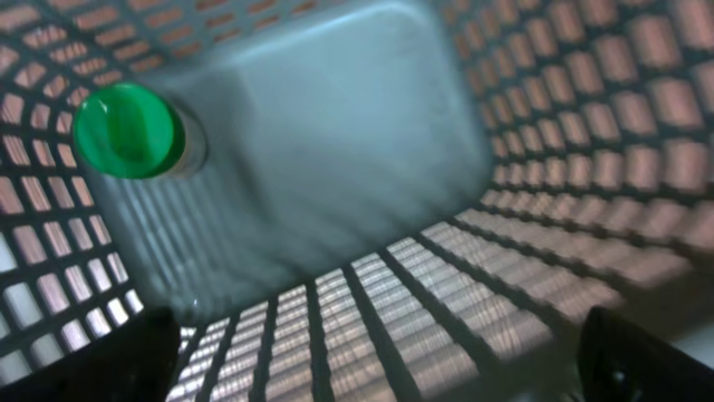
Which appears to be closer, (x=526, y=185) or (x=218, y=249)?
(x=526, y=185)

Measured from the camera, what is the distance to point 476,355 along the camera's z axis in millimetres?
157

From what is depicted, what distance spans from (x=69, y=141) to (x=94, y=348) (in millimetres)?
315

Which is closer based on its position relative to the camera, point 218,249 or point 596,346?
point 596,346

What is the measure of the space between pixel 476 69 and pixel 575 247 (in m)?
0.194

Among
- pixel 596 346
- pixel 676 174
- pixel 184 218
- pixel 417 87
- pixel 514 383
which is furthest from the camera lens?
pixel 417 87

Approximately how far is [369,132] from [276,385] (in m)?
0.241

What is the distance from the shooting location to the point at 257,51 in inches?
13.33

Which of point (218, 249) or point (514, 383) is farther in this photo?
point (218, 249)

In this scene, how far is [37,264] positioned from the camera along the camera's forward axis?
235mm

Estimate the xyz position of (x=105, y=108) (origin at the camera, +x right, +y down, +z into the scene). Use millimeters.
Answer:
(-176, -65, 248)

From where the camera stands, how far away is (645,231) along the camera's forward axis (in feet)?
0.628

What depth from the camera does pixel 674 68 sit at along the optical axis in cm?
18.6

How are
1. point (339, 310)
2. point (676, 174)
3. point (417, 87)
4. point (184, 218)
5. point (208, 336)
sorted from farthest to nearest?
point (417, 87) → point (184, 218) → point (208, 336) → point (339, 310) → point (676, 174)

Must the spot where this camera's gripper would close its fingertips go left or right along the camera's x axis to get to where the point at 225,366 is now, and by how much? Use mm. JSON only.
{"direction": "left", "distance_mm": 86}

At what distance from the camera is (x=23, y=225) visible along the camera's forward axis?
237 millimetres

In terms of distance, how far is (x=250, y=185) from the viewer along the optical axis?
34.3cm

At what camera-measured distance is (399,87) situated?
1.182 feet

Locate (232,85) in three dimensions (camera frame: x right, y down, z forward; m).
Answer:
(-0.118, -0.110, 0.339)

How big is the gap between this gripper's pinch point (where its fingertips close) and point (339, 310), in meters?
0.165

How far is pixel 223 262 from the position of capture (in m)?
0.341

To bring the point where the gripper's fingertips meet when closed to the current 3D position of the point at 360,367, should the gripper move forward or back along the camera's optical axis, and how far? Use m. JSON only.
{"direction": "forward", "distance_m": 0.085}

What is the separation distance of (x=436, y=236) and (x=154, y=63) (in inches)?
11.34

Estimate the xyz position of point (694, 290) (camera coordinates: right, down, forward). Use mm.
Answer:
(133, 35, 142)

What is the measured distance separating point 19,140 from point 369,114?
276 millimetres

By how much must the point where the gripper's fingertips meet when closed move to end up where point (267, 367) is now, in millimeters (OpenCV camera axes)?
(-54, 65, 119)

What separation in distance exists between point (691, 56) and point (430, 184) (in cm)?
21.6
